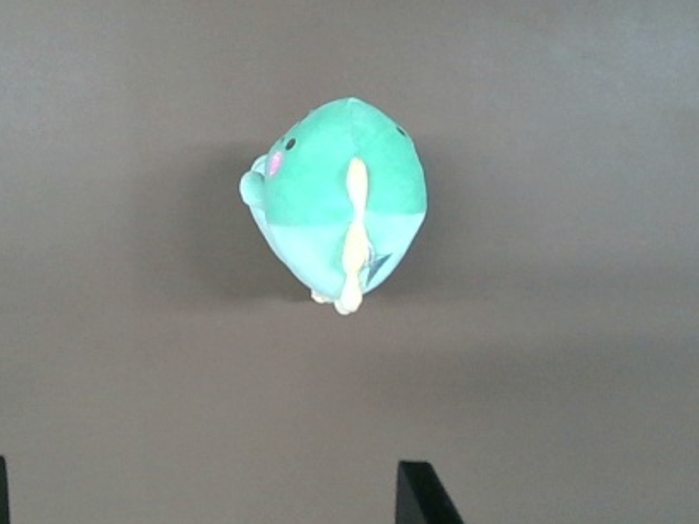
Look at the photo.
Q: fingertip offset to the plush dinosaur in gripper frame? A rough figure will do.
6 cm to the right, 6 cm up and 23 cm forward.
